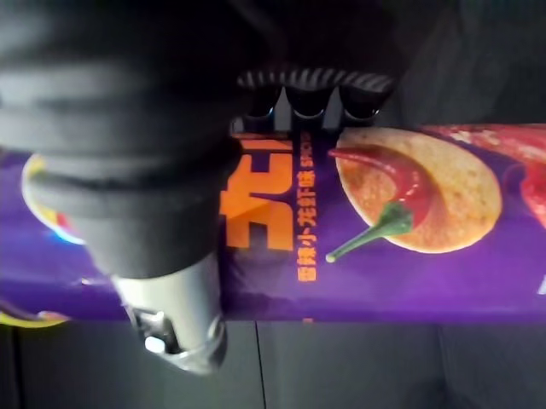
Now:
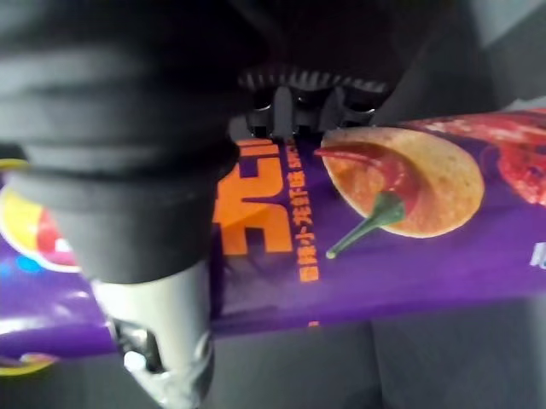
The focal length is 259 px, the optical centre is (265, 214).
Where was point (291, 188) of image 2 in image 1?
moved
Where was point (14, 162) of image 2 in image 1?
hidden
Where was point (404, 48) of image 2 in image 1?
on the gripper
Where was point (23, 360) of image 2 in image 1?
moved
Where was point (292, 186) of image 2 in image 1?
moved
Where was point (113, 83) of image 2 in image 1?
on the gripper
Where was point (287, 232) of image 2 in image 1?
moved
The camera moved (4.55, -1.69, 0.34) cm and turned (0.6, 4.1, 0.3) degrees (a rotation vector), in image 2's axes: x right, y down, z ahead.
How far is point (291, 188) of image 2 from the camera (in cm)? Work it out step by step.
Same point in image 1: it moved, so can't triangulate
Estimated depth ≈ 8.6 cm
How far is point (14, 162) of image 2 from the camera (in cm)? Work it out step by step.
Same point in image 1: hidden, so can't triangulate
Estimated depth ≈ 8.0 cm
